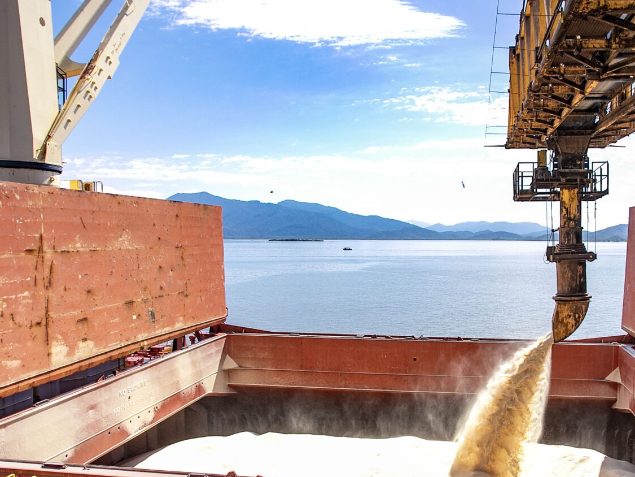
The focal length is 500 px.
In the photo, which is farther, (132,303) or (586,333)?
(586,333)

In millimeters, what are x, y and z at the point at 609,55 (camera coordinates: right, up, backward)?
(4125, 2584, -6545)

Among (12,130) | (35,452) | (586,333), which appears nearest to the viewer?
(35,452)

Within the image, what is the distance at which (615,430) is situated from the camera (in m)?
10.9

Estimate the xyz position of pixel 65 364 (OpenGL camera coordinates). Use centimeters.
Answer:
(-449, -238, -1009)

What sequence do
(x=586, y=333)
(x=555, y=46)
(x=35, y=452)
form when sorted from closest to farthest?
1. (x=555, y=46)
2. (x=35, y=452)
3. (x=586, y=333)

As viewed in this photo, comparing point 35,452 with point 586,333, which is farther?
point 586,333

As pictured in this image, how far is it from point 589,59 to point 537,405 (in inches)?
309

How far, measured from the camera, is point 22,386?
361 inches

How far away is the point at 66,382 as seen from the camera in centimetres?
1215

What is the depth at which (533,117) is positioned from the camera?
10.1 metres

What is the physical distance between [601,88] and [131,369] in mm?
10924

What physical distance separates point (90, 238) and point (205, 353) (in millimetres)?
4356

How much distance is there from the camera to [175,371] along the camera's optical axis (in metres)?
12.4

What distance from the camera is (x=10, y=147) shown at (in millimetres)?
14181

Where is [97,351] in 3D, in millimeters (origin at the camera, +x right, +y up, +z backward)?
(-4254, -2329, -10900)

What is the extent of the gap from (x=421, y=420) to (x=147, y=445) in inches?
260

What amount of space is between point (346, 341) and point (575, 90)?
8.30 m

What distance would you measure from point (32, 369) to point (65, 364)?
0.72m

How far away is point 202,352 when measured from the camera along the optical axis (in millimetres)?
13475

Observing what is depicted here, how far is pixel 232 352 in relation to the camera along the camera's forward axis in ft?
47.4

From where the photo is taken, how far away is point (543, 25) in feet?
24.5
